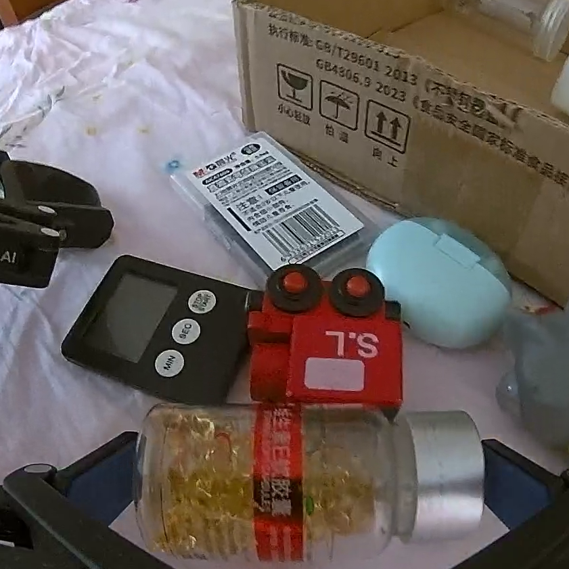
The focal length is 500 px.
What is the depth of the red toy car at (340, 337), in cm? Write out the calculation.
Physical size ≈ 5.0 cm
Endpoints: (247, 332), (401, 341)
Size in pixels = √((401 − 247)² + (341 − 332)²) = 154 px
Distance = focal length × physical size / size in pixels = 500 × 5.0 / 154 = 16.2 cm
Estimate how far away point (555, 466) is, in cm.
16.2
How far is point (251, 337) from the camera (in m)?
0.165
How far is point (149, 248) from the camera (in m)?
0.208
